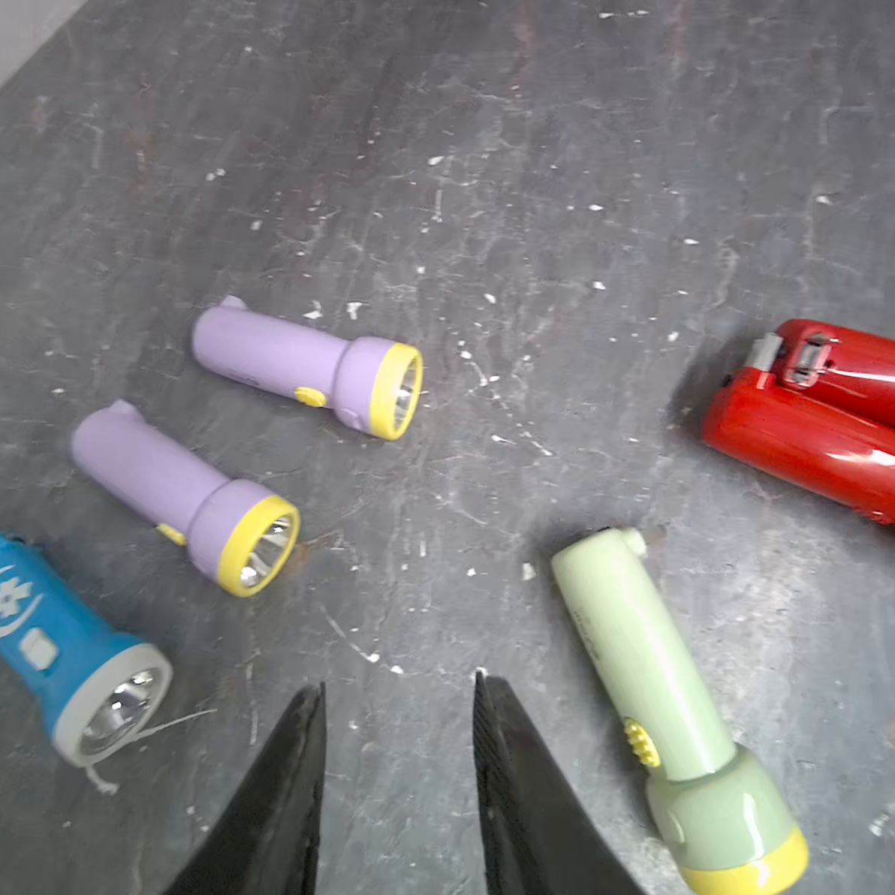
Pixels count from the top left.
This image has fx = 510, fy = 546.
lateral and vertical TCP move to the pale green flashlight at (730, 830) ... Right 11.5 cm and down 11.0 cm.
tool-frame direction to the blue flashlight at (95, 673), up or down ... Down.
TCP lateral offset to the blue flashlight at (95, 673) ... Left 13.1 cm.
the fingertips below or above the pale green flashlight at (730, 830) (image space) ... Above.
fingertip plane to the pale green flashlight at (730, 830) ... 3.6 cm.
